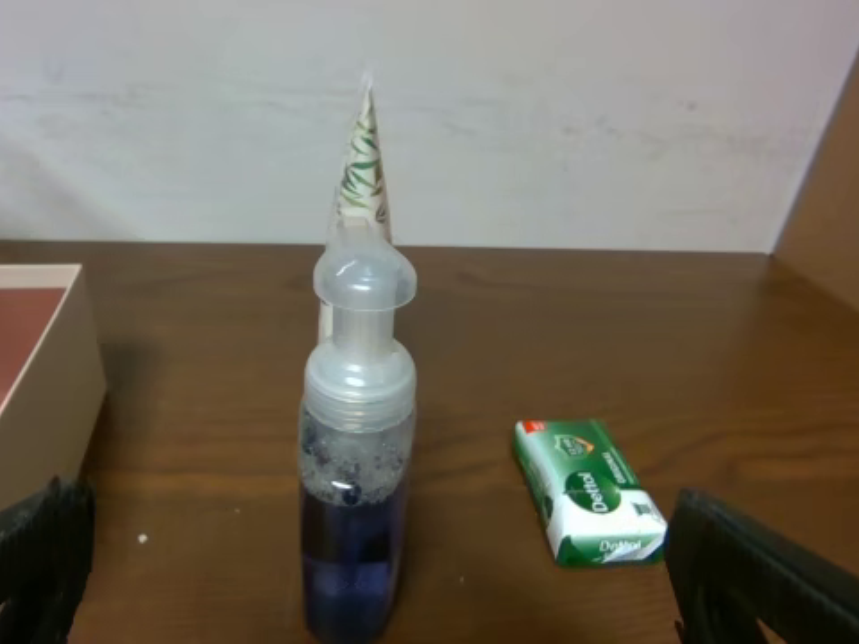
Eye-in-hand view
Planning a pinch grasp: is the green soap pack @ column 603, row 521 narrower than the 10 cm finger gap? Yep.
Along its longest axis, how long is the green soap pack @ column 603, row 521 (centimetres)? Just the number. 8.4
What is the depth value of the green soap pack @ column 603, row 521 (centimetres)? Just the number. 28.1
